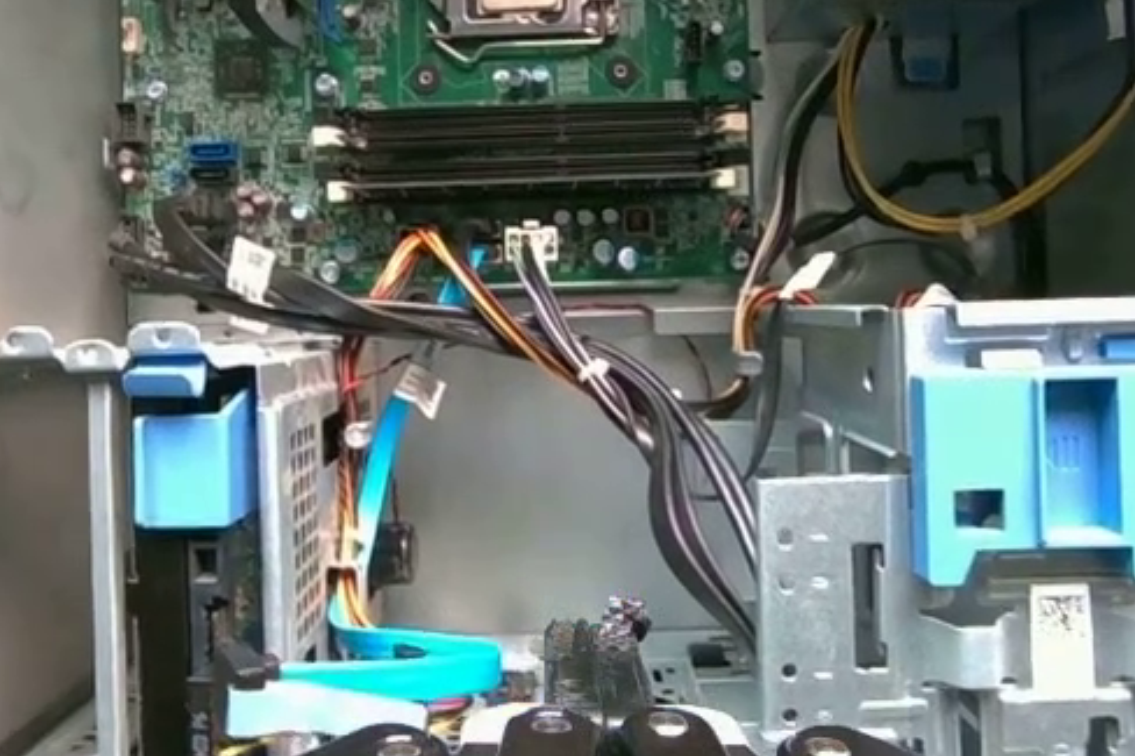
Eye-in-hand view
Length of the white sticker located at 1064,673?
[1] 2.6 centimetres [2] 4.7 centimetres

[1] 2.6 centimetres

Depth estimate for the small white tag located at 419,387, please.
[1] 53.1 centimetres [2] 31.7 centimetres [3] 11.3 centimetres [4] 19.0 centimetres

[2] 31.7 centimetres

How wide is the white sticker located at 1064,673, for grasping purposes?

1.4 centimetres.

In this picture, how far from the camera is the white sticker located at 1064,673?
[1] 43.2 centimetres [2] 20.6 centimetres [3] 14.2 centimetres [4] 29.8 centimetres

[2] 20.6 centimetres

